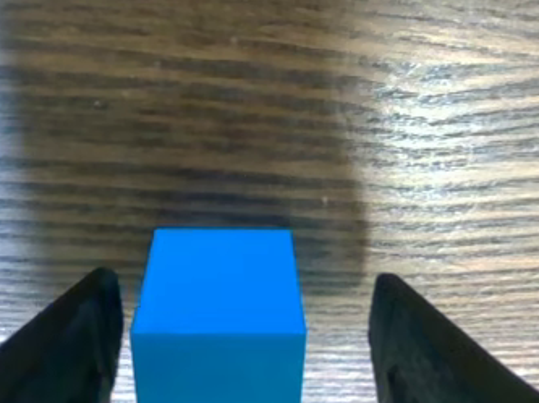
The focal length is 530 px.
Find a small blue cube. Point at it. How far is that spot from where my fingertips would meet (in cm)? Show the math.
Where the fingertips would meet: pixel (243, 301), depth ≈ 9.9 cm
Small blue cube: pixel (217, 337), depth ≈ 7.5 cm
Forward = object depth - fingertip depth = 7.5 - 9.9 = -2.4 cm
Right of the fingertips ≈ -0.4 cm
Down from the fingertips ≈ -0.2 cm
Total distance = sqrt(forward^2 + right^2 + down^2) = sqrt((-2.4)^2 + (-0.4)^2 + (-0.2)^2) = 2.4 cm
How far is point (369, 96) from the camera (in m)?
0.090
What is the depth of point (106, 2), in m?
0.083
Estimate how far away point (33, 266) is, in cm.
10.2
